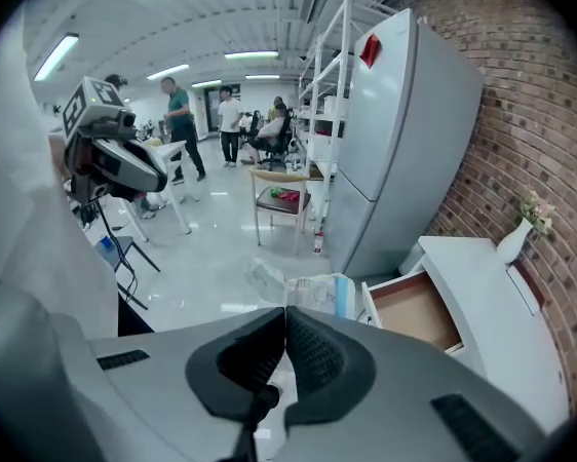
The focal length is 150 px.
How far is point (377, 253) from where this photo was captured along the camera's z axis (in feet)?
3.532

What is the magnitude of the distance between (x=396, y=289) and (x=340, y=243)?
62.8 centimetres

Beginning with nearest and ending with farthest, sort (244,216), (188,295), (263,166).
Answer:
(188,295), (244,216), (263,166)

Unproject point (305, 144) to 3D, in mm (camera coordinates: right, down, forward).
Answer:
(319, -1600, 2637)

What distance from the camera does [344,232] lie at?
3.577ft

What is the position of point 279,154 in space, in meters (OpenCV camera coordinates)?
(-0.183, -1.653, 3.144)

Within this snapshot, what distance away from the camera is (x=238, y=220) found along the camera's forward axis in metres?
1.789

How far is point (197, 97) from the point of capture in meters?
4.181

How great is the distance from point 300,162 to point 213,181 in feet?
5.571

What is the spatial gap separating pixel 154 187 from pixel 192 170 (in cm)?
351.6

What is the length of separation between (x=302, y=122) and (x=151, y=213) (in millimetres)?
4011

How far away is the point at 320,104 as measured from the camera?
2.077 meters

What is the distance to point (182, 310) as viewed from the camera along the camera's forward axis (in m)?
0.942

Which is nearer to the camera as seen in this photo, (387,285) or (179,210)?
(387,285)

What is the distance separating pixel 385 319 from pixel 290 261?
94.8 cm

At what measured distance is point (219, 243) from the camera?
1.481 m

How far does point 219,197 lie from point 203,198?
0.241 m

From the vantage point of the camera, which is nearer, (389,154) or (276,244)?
(389,154)

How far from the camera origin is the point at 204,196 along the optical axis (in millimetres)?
2160

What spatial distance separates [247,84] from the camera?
4.130 meters

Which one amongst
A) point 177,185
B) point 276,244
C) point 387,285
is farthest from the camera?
point 177,185

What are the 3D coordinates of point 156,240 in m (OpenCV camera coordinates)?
(-1.464, 0.115, 1.414)

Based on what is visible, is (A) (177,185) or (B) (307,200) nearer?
(B) (307,200)
